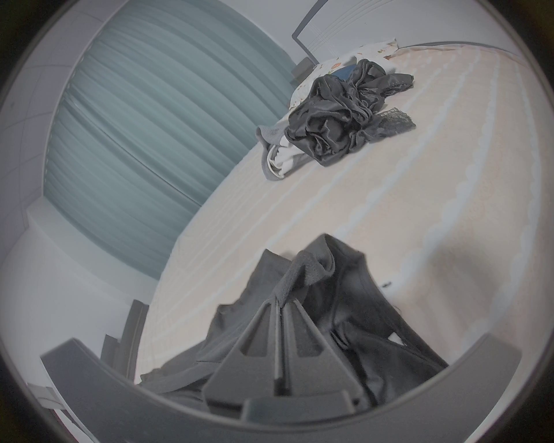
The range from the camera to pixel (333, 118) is 199mm.
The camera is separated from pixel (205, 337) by 209mm.
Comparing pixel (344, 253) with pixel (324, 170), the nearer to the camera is pixel (344, 253).
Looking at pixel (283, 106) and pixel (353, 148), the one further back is pixel (283, 106).
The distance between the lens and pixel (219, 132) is 1178mm.
